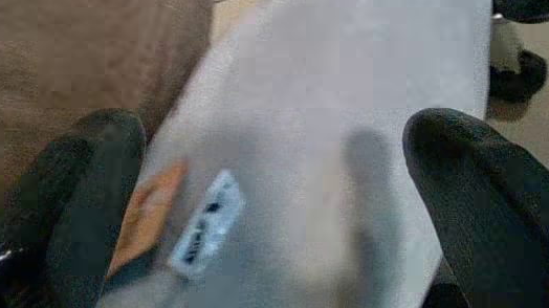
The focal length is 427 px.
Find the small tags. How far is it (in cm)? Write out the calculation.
Pixel: (193, 221)
Edges: (182, 275), (236, 181)
Span in the image = √((236 - 182)² + (275 - 181)²) = 108 px
Physical span ≈ 2.8 cm
Distance from the camera = focal length × physical span / span in the image = 427 × 2.8 / 108 = 11.1 cm
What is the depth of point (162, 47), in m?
0.149
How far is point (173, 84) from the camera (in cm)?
15.8
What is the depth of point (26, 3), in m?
0.121
